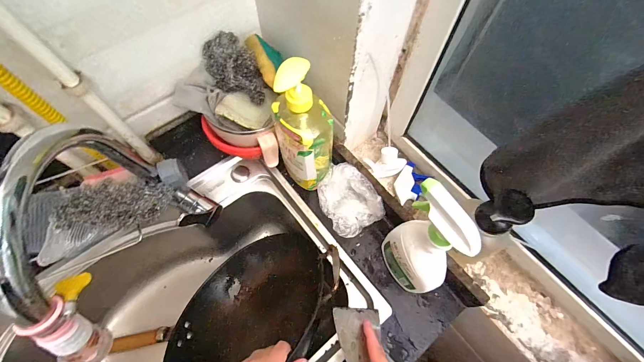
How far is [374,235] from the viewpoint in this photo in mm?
523

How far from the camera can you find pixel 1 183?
19.9 centimetres

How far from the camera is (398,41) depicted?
414 millimetres

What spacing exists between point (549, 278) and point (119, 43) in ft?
2.509

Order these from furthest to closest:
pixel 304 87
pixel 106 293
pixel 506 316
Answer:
1. pixel 106 293
2. pixel 506 316
3. pixel 304 87

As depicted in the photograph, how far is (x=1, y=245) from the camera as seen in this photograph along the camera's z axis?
195mm

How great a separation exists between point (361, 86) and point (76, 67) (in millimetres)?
403

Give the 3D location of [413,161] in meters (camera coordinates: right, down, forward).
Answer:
(0.183, -0.038, 0.576)

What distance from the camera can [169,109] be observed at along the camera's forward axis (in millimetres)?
548

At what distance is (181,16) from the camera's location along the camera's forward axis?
44.2cm

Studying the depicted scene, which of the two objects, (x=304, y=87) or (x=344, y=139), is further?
(x=344, y=139)

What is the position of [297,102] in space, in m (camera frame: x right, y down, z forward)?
(-0.032, -0.103, 0.375)

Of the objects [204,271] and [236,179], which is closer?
[236,179]

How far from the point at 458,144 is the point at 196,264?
658mm

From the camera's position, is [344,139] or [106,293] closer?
[344,139]

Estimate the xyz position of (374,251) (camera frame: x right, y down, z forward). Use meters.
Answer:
(0.095, 0.127, 0.514)

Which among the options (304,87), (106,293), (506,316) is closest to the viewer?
(304,87)

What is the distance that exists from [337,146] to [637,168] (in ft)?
1.286

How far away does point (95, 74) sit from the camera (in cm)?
42.4

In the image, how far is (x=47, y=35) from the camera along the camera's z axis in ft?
1.158

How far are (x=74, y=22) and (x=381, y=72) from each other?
16.46 inches

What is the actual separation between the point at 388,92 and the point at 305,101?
19.8 cm

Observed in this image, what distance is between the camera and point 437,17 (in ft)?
1.184
